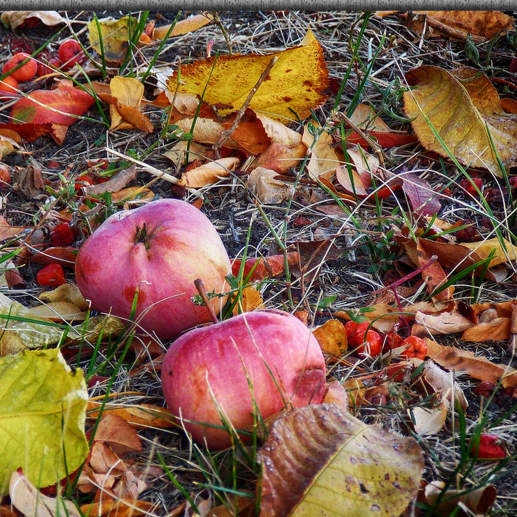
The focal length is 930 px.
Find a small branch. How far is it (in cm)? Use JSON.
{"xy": [244, 107], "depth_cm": 45.1}
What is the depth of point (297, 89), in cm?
49.1
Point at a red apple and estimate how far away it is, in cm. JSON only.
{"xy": [241, 372], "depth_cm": 33.0}
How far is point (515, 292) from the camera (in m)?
0.413
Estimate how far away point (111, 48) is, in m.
0.560
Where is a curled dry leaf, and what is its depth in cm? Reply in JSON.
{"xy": [334, 479], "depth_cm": 30.8}
